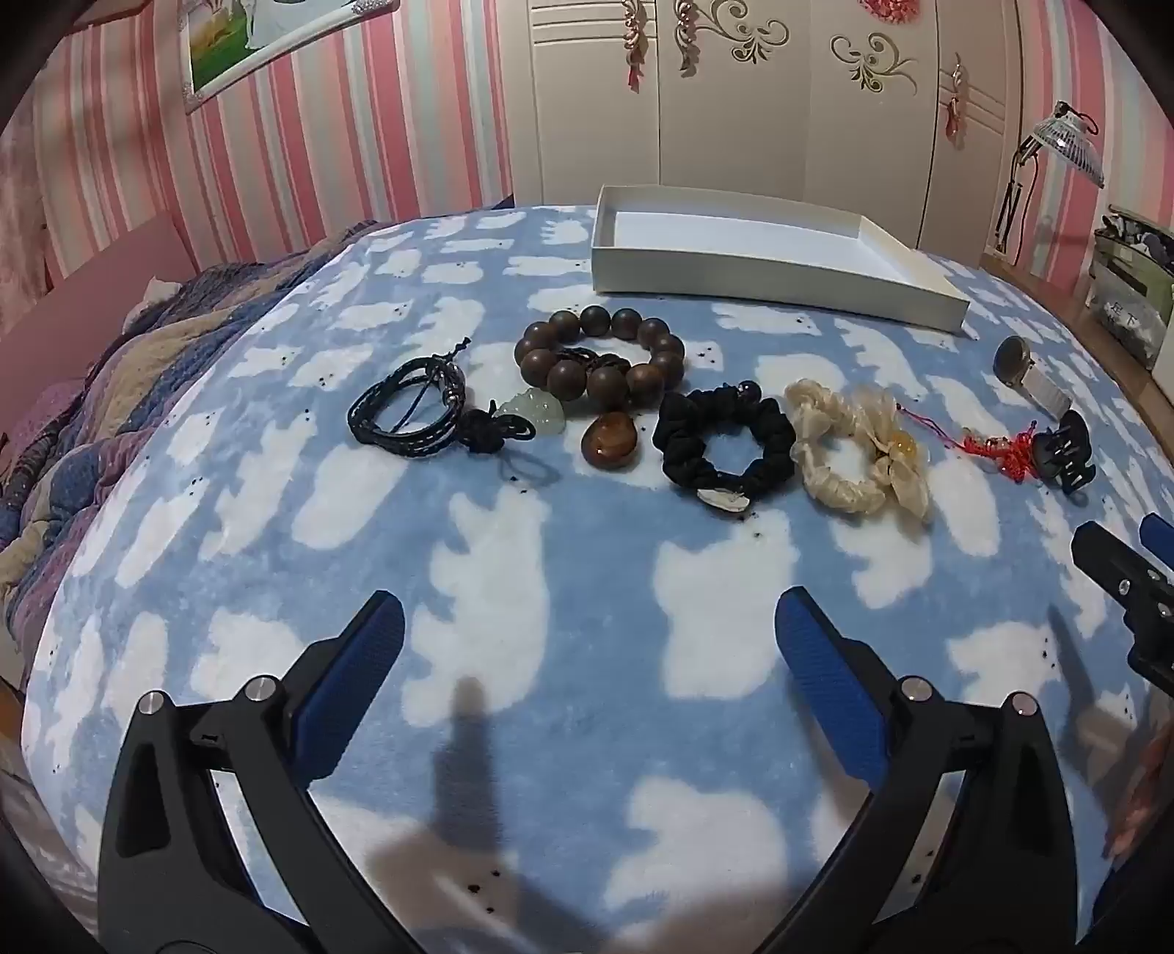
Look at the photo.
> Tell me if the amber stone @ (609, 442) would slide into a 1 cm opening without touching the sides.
no
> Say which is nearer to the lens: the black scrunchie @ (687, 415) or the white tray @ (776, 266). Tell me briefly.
It looks like the black scrunchie is nearer.
